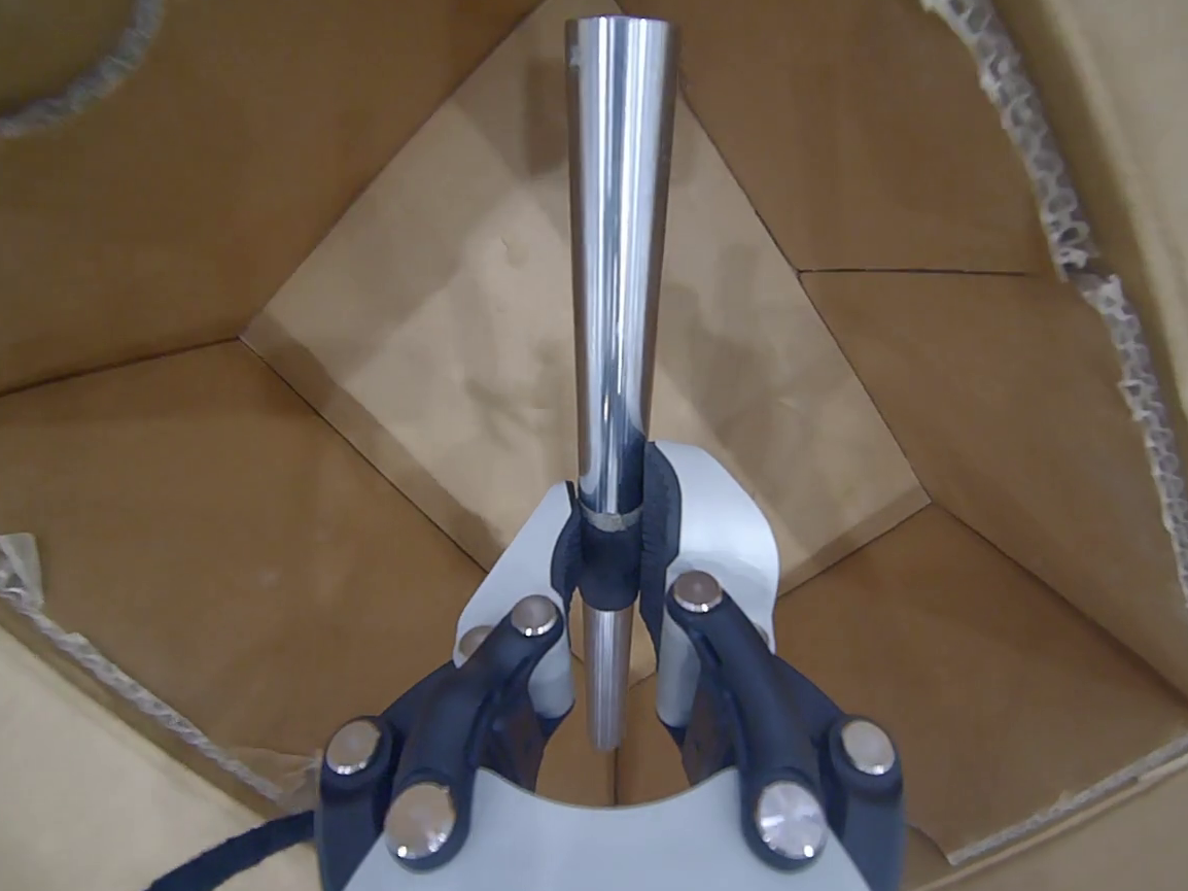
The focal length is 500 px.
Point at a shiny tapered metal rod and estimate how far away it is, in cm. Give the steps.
Position in the image: (613, 306)
Endpoints: (620, 15), (632, 604)
Size in pixels = sqrt((632 - 620)^2 + (604 - 15)^2) = 589 px
Actual size ≈ 11.8 cm
Distance = focal length * actual size / size in pixels = 500 * 11.8 / 589 = 10.0 cm
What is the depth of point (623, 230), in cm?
8.5
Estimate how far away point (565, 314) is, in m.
0.225
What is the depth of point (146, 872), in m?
0.120
